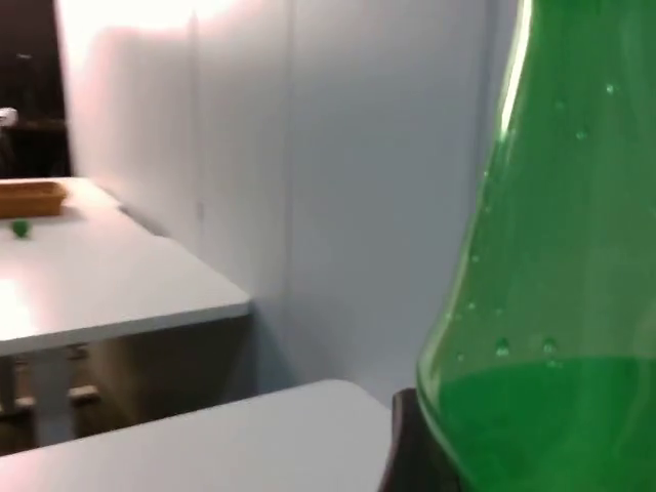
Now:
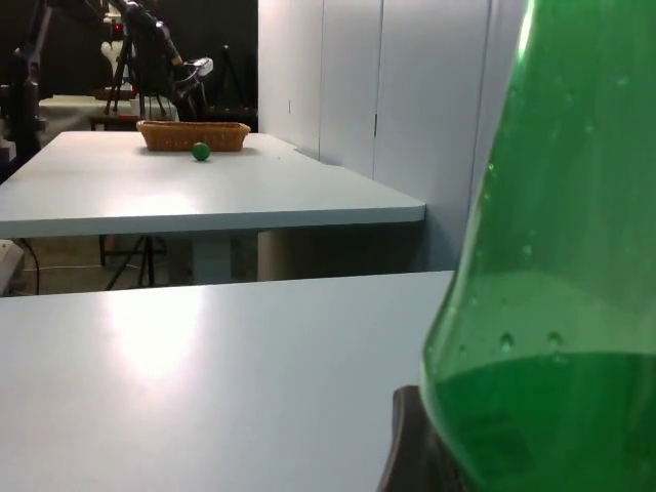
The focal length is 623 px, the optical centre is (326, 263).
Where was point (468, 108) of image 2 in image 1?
[282, 229]
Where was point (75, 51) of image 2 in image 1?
out of view
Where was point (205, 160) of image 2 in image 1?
[25, 236]
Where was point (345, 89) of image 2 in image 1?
[169, 169]
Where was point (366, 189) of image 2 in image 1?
[196, 274]
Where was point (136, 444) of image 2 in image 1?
out of view
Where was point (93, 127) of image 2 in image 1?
out of view
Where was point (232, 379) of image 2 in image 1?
out of view
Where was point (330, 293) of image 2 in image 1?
[176, 437]
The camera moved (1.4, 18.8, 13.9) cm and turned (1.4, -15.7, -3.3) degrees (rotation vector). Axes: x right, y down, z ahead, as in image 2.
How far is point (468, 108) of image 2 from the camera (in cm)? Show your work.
In image 1: (282, 229)
Lens distortion: small
Without the rotation = (282, 229) rotated by (-1.4, 15.7, 3.3) degrees = (456, 246)
Shift in y = 246 - 108 = 138 px
Pixels from centre = 246 - 263 = -17 px
Depth = (focal length × move down - pixels from centre × move ahead) / shift = (623 × 18.8 - (-17) × 13.9) / 138 = (11712.4 - (-236.3)) / 138 = 11948.7 / 138 = 86.6 cm
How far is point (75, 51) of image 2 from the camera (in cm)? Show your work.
In image 1: out of view, so can't triangulate
Estimated depth ≈ 442.4 cm
